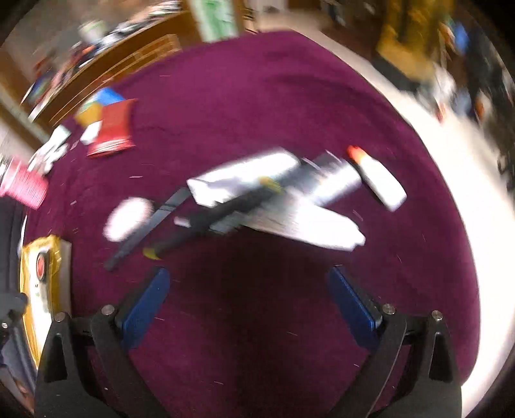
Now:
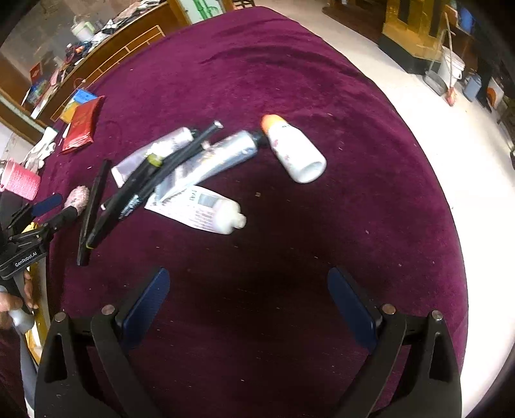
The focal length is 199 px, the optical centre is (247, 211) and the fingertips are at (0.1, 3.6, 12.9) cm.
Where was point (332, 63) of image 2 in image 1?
[377, 100]
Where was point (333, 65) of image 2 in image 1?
[380, 103]
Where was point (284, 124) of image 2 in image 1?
[372, 159]
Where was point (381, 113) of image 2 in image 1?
[420, 151]
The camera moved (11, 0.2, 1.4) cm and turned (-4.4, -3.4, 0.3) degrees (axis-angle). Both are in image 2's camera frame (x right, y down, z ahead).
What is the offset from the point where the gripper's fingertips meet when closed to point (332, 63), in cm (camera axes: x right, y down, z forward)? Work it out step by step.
In image 1: (377, 100)
Lens distortion: too large to triangulate
Depth: about 17.4 cm
Right of the camera: about 10.3 cm
Down from the camera: about -18.0 cm
From the fingertips = (right, down, depth) - fingertips = (10.3, -18.0, 17.4) - (0.1, 3.6, 12.9) = (10.2, -21.6, 4.5) cm
Between the fingers? no
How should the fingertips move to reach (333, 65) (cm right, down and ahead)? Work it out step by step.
In image 1: (380, 103)
Lens distortion: too large to triangulate
Depth: about 17.3 cm
Right of the camera: about 10.3 cm
Down from the camera: about -17.5 cm
From the fingertips = (right, down, depth) - fingertips = (10.3, -17.5, 17.3) - (0.1, 3.6, 12.9) = (10.2, -21.1, 4.4) cm
Between the fingers? no
